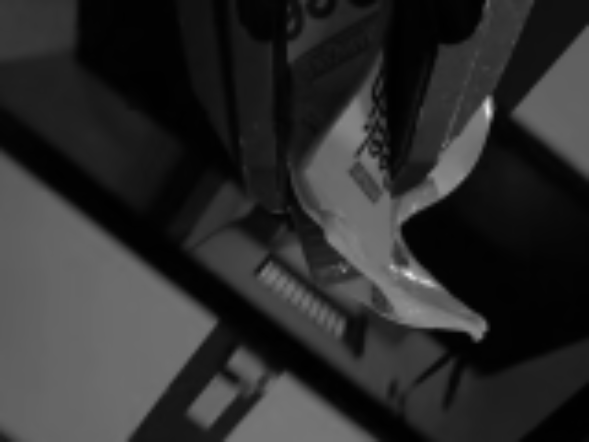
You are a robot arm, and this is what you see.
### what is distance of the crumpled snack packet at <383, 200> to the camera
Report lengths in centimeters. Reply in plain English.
Approximately 8.6 centimetres.

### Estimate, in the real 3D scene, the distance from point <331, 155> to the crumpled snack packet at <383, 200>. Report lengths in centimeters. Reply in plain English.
Straight line: 1.4 centimetres.

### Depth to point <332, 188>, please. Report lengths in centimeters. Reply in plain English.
The camera is 7.8 centimetres from point <332, 188>.

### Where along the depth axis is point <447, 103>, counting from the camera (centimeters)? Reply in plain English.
Approximately 7.5 centimetres.

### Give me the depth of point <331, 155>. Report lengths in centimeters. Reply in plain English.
Its depth is about 7.8 centimetres.

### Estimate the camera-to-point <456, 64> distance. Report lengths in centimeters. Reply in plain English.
Roughly 7.1 centimetres from the viewpoint.

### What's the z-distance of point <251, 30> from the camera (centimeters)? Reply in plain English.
Point <251, 30> sits about 6.8 centimetres away.

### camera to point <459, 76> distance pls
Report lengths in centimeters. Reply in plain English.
Its depth is about 7.2 centimetres.

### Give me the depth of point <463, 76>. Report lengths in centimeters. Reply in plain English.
Approximately 7.1 centimetres.

